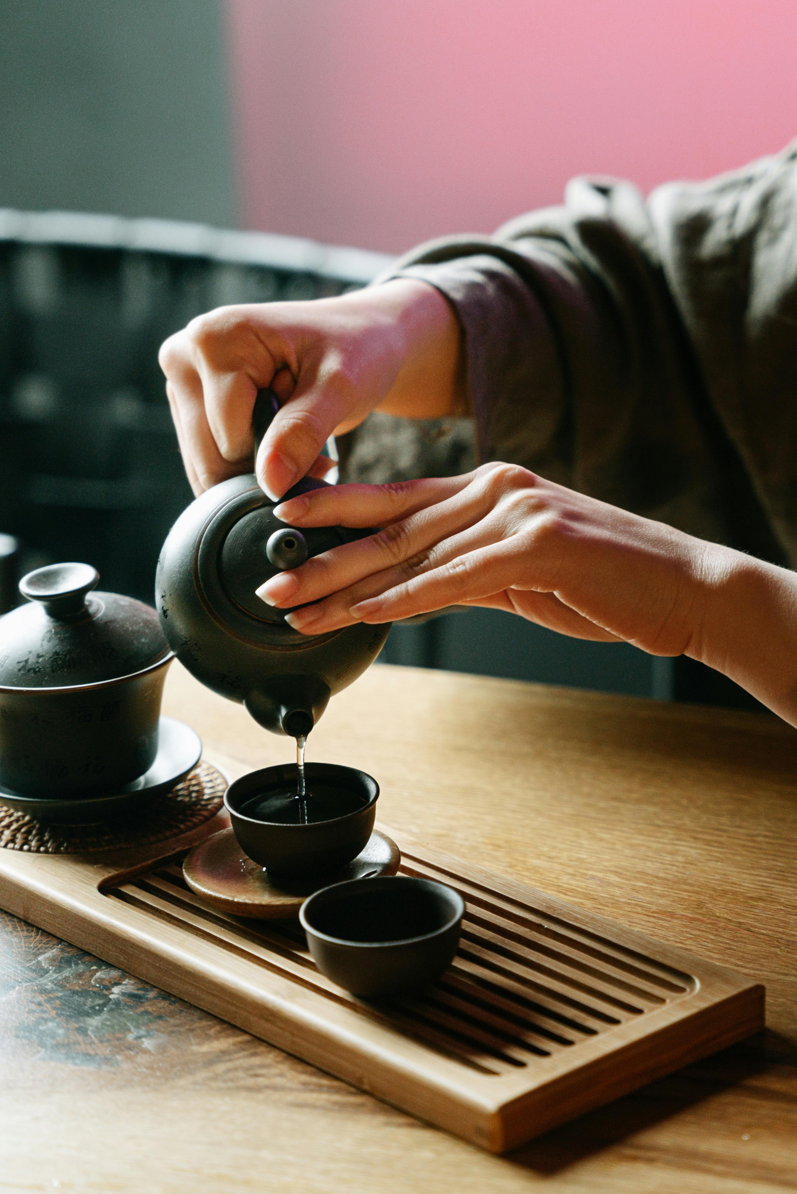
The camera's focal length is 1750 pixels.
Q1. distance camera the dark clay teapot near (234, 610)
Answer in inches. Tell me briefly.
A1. I'd say 27 inches.

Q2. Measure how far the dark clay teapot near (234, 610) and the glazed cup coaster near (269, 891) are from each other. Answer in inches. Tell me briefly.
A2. I'd say 4 inches.

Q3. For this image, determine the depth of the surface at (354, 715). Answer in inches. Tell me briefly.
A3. The camera is 37 inches from the surface at (354, 715).

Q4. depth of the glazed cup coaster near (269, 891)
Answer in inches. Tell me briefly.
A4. Maybe 27 inches.

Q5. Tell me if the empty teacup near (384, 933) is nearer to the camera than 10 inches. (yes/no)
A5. no

